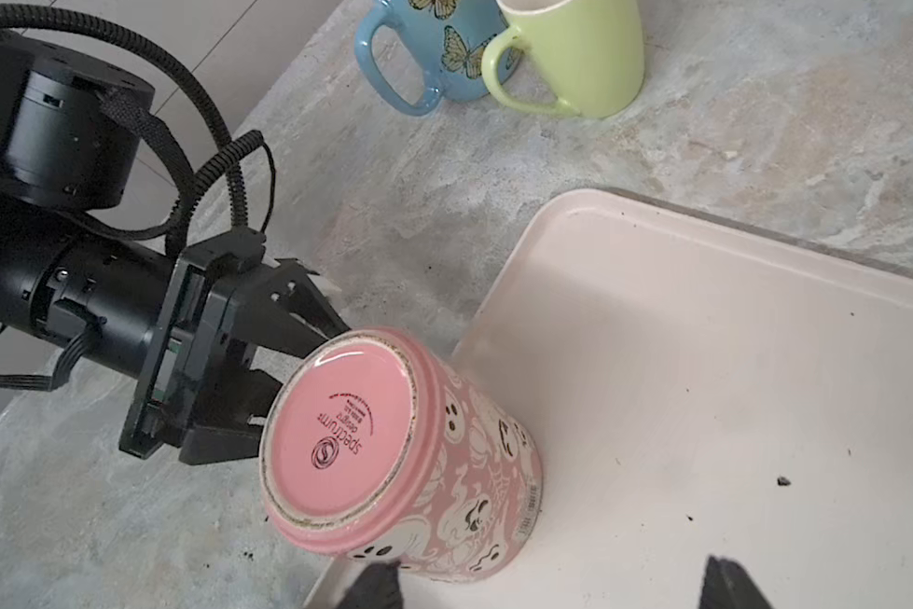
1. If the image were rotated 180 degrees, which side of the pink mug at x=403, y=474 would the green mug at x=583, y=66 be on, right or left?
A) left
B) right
A) left
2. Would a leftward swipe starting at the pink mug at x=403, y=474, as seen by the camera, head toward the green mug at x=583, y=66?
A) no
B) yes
A) no
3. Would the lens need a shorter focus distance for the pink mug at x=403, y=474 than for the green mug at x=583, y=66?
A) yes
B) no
A) yes
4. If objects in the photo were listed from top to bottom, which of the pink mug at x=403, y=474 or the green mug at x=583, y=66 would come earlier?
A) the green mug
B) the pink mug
A) the green mug
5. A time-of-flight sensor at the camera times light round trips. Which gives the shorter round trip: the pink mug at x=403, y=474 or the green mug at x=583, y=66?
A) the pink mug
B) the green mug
A) the pink mug
